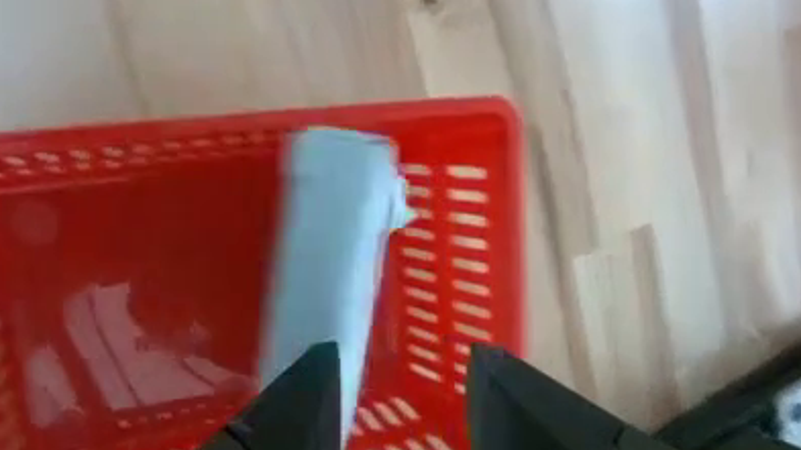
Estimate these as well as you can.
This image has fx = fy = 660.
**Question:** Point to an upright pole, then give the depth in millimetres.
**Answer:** I can't tell, because I don't see any upright pole.

**Question:** Find the red basket and give the pixel.
**Answer:** (194,310)

